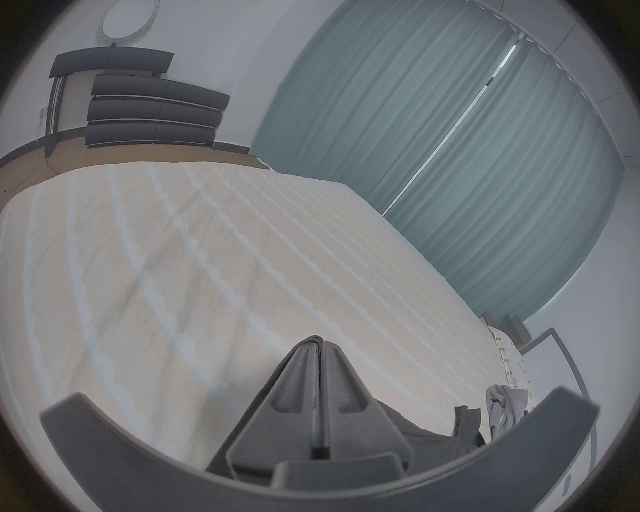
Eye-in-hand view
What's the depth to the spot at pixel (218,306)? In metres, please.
That's 0.172 m.

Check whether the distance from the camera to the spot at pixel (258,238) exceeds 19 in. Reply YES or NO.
NO.

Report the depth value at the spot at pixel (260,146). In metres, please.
It's 1.778 m away.

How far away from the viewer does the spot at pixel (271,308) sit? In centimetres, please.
Approximately 21.0 cm.

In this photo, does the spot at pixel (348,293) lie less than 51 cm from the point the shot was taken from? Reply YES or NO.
YES.

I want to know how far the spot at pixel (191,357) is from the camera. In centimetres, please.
I'd estimate 12.3 cm.

